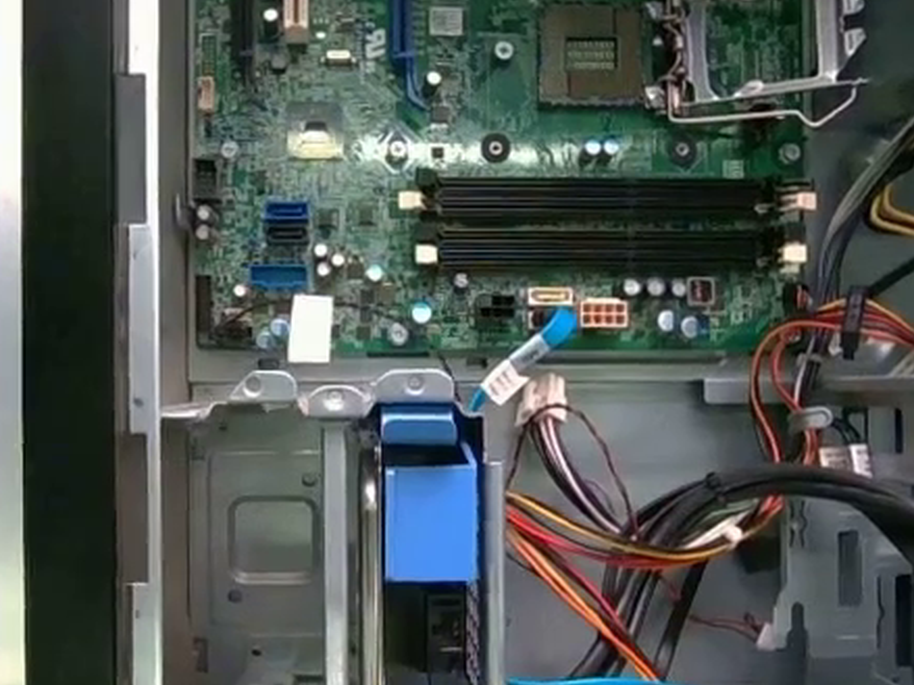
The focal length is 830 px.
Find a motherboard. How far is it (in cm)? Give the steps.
Position in the image: (459, 138)
Opposite edges: (192, 116), (804, 116)
Apparent span = 804 - 192 = 612 px
Real span: about 24.5 cm
Depth = focal length * real span / apparent span = 830 * 24.5 / 612 = 33.2 cm
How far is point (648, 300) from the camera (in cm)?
32.7
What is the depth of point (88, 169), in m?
0.169
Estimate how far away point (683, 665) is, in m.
0.343
